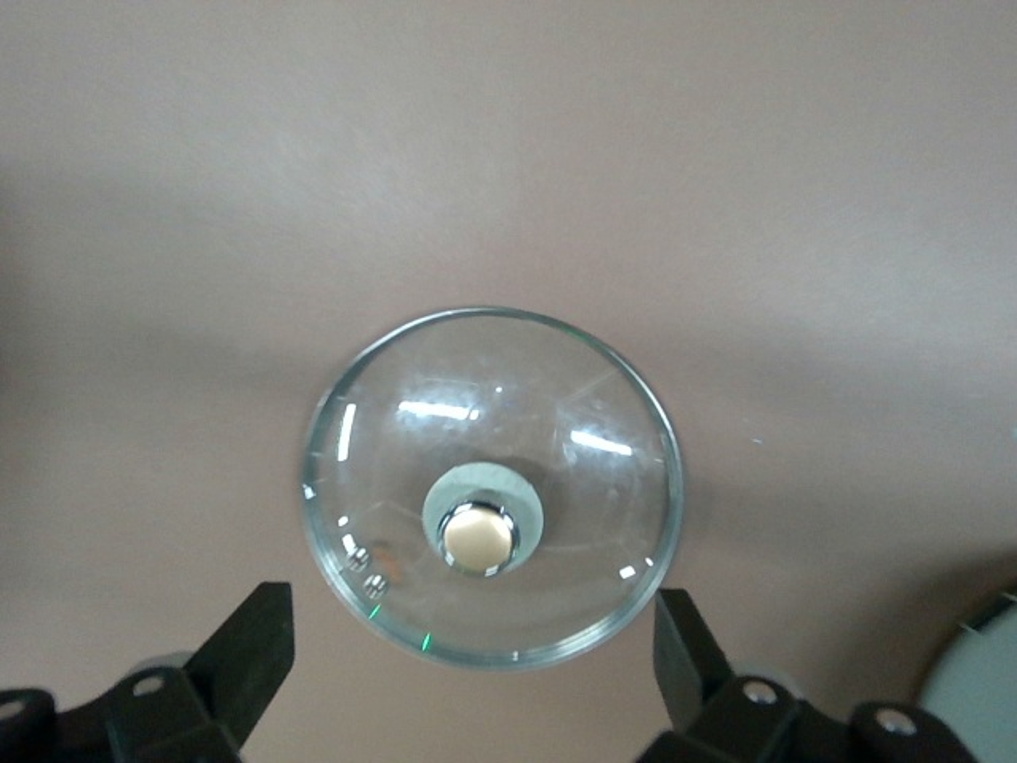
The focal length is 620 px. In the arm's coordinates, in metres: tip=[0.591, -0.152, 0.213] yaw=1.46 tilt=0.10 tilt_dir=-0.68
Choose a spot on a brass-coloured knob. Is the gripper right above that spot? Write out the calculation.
Brass-coloured knob: at (483, 536)
Going straight down, the gripper lands at: (516, 427)
Offset right in the image ≈ -0.016 m
Offset up in the image ≈ -0.048 m
Image right, in the arm's axes = (cos(yaw), sin(yaw)) = (cos(1.46), sin(1.46)) = (0.111, 0.994)
Image up, in the arm's axes = (-sin(yaw), cos(yaw)) = (-0.994, 0.111)
Move = offset right × image right + offset up × image up = -0.016 × (0.111, 0.994) + (-0.048) × (-0.994, 0.111) = (0.046, -0.021) m
Goal = tip + move = (0.591, -0.152) + (0.046, -0.021) = (0.637, -0.173) m
Length of the move = √(0.046² + (-0.021)²) = 0.051 m
Lined up (within 0.02 m)? 0.051 ≥ 0.02, so no
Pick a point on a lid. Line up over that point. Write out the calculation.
Lid: at (493, 477)
Going straight down, the gripper lands at: (516, 427)
Offset right in the image ≈ -0.012 m
Offset up in the image ≈ -0.021 m
Image right, in the arm's axes = (cos(yaw), sin(yaw)) = (cos(1.46), sin(1.46)) = (0.111, 0.994)
Image up, in the arm's axes = (-sin(yaw), cos(yaw)) = (-0.994, 0.111)
Move = offset right × image right + offset up × image up = -0.012 × (0.111, 0.994) + (-0.021) × (-0.994, 0.111) = (0.020, -0.014) m
Goal = tip + move = (0.591, -0.152) + (0.020, -0.014) = (0.611, -0.166) m
Length of the move = √(0.020² + (-0.014)²) = 0.024 m
Lined up before the move (within 0.02 m)? 0.024 ≥ 0.02, so no
